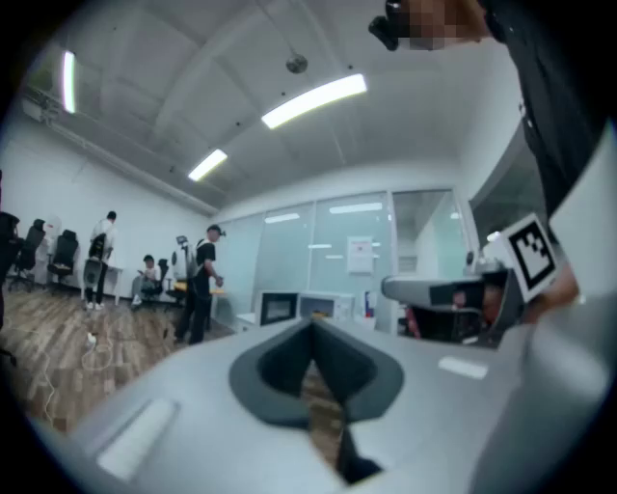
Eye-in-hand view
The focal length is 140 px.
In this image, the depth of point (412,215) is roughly 164.0 centimetres.
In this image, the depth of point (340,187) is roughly 208.6 centimetres.
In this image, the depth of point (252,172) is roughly 315.1 centimetres.
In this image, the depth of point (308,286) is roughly 189.2 centimetres.
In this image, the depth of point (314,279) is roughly 188.1 centimetres.
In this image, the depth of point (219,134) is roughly 216.0 centimetres.
